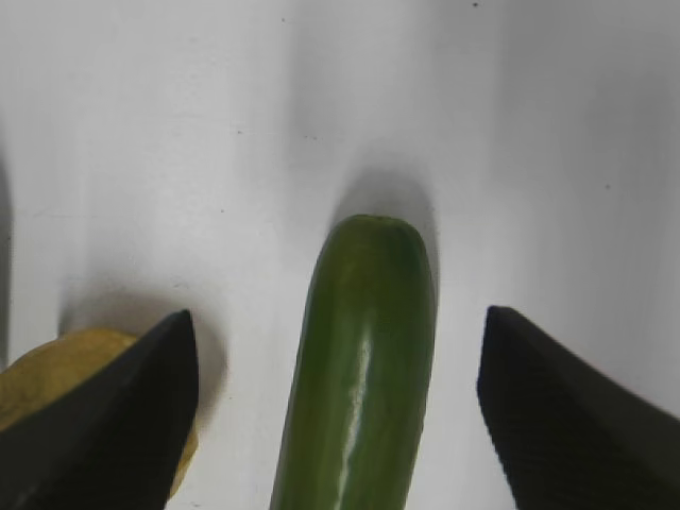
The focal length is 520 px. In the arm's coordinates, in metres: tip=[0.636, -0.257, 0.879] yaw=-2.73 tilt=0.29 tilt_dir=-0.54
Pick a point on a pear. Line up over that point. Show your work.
Pear: pixel (44, 383)
Where the gripper would land: (357, 292)
Gap right in the image ≈ -0.101 m
Gap up in the image ≈ -0.032 m
Image right, in the arm's axes = (cos(yaw), sin(yaw)) = (cos(-2.73), sin(-2.73)) = (-0.916, -0.400)
Image up, in the arm's axes = (-sin(yaw), cos(yaw)) = (0.400, -0.916)
Move = gap right × image right + gap up × image up = -0.101 × (-0.916, -0.400) + (-0.032) × (0.400, -0.916) = (0.080, 0.070) m
New position = tip + move = (0.636, -0.257) + (0.080, 0.070) = (0.716, -0.187) m
Length of the move = √(0.080² + 0.070²) = 0.106 m
Lined up before the move (within 0.02 m)? 0.106 ≥ 0.02, so no
